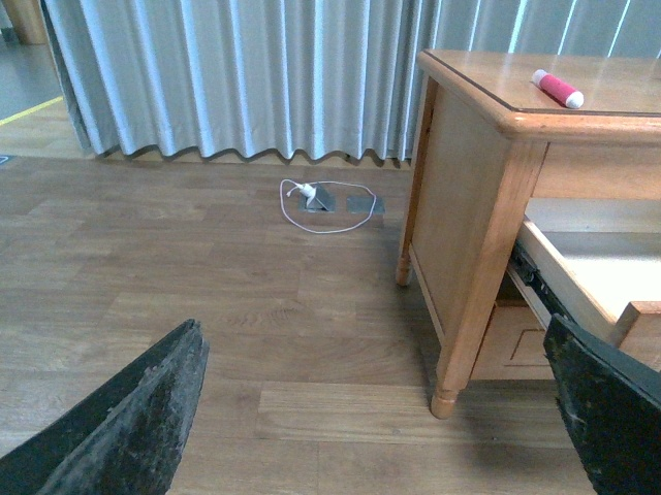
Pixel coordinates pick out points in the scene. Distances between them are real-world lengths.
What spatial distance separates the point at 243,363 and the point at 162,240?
0.517 metres

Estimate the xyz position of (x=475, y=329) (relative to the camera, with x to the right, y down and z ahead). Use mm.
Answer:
(196, 103, 555)

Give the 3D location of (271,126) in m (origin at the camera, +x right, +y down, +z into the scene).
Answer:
(-0.224, -0.484, 1.564)

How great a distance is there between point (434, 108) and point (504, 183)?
1.071ft

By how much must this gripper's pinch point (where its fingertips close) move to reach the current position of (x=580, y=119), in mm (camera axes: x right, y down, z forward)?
(228, -149, 284)

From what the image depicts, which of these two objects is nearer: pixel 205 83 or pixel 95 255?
pixel 95 255

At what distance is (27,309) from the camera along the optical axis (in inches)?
35.23

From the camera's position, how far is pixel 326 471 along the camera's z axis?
0.615 metres

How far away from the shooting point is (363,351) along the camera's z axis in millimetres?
827

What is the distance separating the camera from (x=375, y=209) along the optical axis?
1335 mm

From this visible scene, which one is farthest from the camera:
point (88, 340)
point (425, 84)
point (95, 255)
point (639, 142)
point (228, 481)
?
point (95, 255)

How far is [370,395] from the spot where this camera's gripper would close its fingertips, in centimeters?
67.7

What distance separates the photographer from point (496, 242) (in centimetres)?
47.3

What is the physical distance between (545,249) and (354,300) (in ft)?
1.851

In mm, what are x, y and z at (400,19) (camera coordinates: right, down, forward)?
(227, -762, 1326)

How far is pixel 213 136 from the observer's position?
61.66 inches

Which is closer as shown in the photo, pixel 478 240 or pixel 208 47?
pixel 478 240

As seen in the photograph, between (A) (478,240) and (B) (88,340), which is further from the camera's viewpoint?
(B) (88,340)

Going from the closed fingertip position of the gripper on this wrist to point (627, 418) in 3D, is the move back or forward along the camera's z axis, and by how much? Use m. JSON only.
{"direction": "back", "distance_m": 0.029}

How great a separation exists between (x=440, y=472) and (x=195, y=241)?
831mm

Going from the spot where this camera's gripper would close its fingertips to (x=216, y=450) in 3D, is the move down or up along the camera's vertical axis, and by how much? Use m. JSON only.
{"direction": "down", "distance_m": 0.285}

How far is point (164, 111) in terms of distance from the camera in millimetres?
1498

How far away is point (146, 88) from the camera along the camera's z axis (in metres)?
1.459

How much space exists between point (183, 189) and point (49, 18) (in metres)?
0.678

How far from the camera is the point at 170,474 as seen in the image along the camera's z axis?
8.9 cm

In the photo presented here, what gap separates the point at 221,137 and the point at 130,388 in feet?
5.332

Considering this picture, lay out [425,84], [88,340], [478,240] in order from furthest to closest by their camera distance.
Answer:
[88,340]
[425,84]
[478,240]
